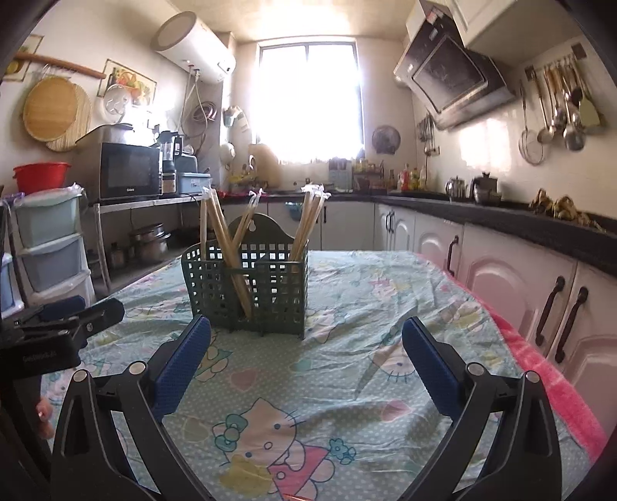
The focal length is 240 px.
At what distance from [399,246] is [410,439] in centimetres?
112.0

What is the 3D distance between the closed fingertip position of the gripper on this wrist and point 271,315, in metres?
0.191

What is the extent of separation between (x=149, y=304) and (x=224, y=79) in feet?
7.611

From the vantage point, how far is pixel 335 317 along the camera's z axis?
352 mm

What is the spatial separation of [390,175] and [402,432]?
223.3 cm

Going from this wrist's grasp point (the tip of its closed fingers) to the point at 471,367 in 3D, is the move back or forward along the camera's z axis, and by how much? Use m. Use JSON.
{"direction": "back", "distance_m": 0.068}

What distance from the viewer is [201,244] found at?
34.7 cm

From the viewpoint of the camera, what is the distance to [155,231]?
1093 mm

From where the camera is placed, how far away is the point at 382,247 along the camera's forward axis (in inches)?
59.84

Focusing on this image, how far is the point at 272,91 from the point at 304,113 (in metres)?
0.485

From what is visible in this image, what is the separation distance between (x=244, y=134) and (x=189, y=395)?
2.449m

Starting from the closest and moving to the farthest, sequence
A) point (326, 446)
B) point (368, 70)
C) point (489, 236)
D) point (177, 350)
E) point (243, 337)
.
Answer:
point (177, 350)
point (326, 446)
point (243, 337)
point (489, 236)
point (368, 70)

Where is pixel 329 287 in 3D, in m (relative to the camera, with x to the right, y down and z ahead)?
(0.046, 0.068, 0.465)

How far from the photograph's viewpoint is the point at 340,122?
2143 mm

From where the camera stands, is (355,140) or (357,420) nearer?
(357,420)

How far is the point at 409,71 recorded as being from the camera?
1.171 meters

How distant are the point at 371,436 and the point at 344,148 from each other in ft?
7.835

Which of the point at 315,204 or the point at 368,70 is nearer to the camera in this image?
the point at 315,204

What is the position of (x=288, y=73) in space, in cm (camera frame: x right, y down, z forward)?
(-20.4, -199.8, 207.1)

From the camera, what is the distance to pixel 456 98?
0.992 meters

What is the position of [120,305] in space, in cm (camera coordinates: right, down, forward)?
(-13.7, 3.9, 13.2)

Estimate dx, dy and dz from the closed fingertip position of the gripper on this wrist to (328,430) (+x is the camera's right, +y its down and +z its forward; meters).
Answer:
(0.017, 0.114, 0.031)

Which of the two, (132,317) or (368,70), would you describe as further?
(368,70)

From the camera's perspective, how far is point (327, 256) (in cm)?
68.2

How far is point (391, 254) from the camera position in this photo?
2.268 feet

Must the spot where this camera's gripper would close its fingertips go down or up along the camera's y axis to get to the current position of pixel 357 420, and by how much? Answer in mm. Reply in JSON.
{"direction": "down", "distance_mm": 111}

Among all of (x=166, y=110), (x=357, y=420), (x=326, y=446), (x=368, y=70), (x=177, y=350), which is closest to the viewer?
(x=177, y=350)
